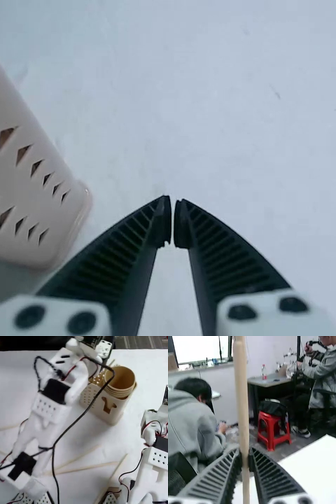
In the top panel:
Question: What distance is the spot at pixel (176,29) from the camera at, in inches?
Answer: Roughly 13.1 inches.

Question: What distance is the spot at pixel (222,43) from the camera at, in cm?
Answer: Roughly 32.5 centimeters.

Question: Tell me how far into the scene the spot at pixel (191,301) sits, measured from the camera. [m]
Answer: Roughly 0.226 meters.

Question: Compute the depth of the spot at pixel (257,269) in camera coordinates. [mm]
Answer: Roughly 92 millimeters.

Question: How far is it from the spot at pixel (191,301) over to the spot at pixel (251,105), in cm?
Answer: Roughly 18.0 centimeters.

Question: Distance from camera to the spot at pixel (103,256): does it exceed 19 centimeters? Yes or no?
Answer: No.

